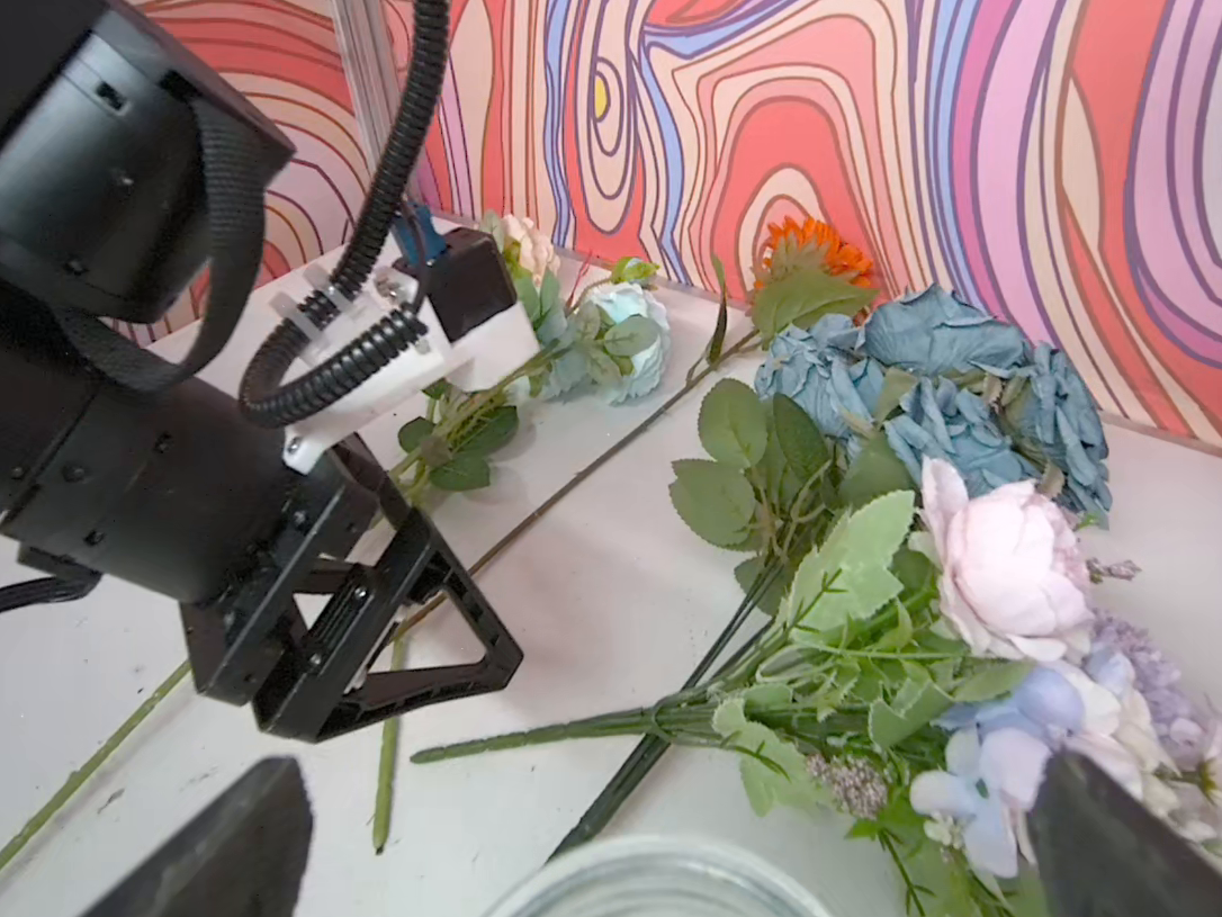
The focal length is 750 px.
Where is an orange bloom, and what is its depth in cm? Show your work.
Pixel: (807, 242)
Opposite edges: (760, 253), (864, 251)
Span in pixels = sqrt((864 - 760)**2 + (253 - 251)**2) = 104 px
True span ~ 8.4 cm
Depth = focal length * true span / span in pixels = 750 * 8.4 / 104 = 60.6 cm
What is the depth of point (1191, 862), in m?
0.071
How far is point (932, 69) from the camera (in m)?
0.503
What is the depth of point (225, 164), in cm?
18.4
